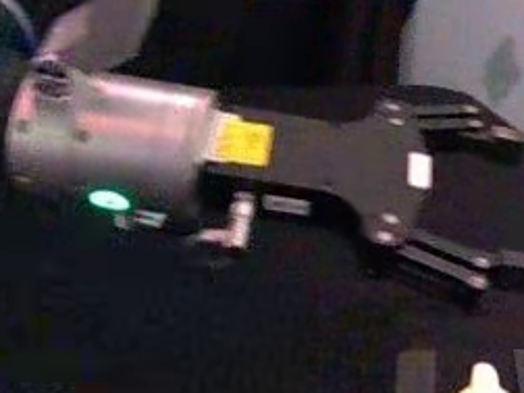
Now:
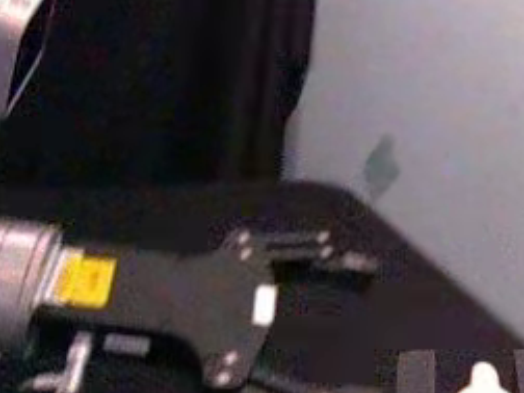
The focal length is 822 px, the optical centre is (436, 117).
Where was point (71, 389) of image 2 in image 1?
[238, 242]
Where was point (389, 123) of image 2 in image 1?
[510, 24]
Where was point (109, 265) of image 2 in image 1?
[266, 128]
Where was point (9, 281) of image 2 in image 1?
[174, 139]
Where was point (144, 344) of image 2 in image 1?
[304, 204]
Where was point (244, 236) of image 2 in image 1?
[393, 106]
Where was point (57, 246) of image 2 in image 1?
[216, 109]
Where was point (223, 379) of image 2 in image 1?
[384, 237]
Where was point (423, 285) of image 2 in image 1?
out of view
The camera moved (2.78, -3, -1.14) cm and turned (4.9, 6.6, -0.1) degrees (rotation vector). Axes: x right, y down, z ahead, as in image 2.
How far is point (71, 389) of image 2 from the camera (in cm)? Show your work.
In image 1: (238, 242)
Lens distortion: small
Without the rotation = (238, 242) rotated by (-4.9, -6.6, 0.1) degrees = (130, 321)
Shift in y = 321 − 389 = -68 px
Pixels from centre = 321 − 117 = 204 px
Depth = (focal length × move down − pixels from centre × move ahead) / shift = (822 × (-3) − 204 × (-1.14)) / (-68) = (-2466 − (-232.56)) / (-68) = -2233.44 / (-68) = 32.8 cm
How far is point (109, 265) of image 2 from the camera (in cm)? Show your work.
In image 1: (266, 128)
Lens distortion: small
Without the rotation = (266, 128) rotated by (-4.9, -6.6, 0.1) degrees = (163, 200)
Shift in y = 200 − 265 = -65 px
Pixels from centre = 200 − 117 = 83 px
Depth = (focal length × move down − pixels from centre × move ahead) / shift = (822 × (-3) − 83 × (-1.14)) / (-65) = (-2466 − (-94.62)) / (-65) = -2371.38 / (-65) = 36.5 cm
